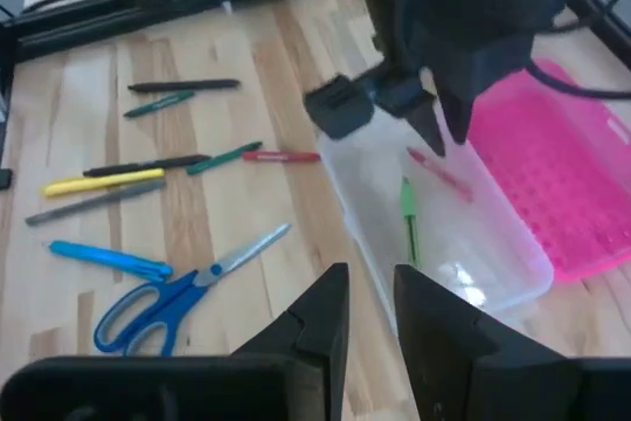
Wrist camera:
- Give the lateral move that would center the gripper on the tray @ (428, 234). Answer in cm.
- 7.4cm to the right
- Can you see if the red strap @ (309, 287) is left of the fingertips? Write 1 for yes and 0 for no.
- Not in view
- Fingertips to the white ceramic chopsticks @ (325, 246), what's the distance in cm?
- White ceramic chopsticks not found
